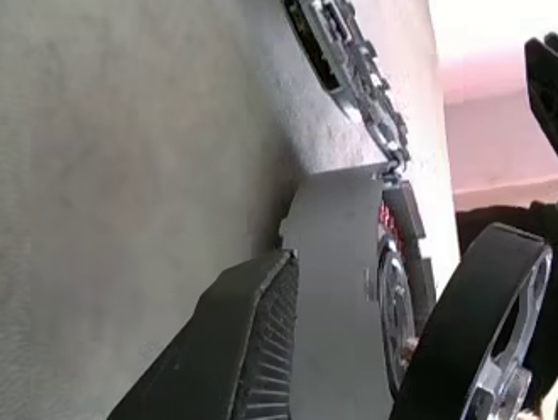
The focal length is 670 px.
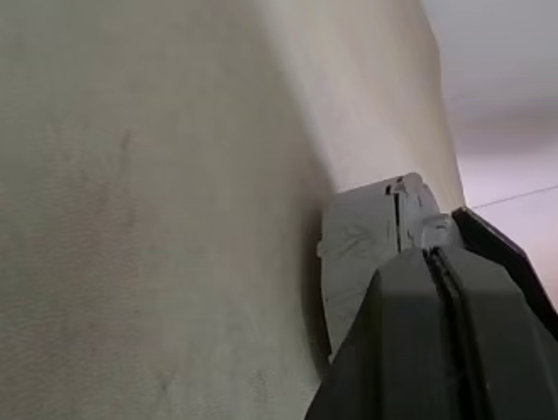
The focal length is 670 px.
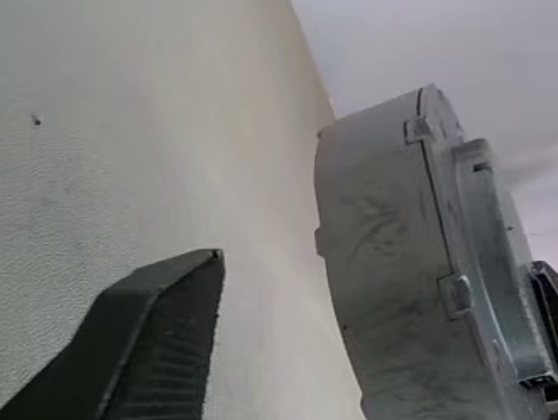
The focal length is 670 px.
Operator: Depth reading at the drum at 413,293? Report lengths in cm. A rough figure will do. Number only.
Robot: 10
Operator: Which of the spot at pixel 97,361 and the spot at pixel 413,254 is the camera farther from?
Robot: spot at pixel 413,254
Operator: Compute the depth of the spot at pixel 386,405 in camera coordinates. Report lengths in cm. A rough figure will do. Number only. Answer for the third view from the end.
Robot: 15
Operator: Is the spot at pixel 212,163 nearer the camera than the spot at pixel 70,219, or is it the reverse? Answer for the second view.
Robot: spot at pixel 70,219
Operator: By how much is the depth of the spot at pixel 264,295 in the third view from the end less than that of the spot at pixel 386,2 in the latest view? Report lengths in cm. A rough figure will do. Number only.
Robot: 54
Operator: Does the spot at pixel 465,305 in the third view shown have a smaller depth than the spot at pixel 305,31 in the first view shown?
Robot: yes
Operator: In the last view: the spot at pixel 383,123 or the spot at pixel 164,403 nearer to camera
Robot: spot at pixel 164,403
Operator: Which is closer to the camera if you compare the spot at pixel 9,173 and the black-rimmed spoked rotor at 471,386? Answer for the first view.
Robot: spot at pixel 9,173
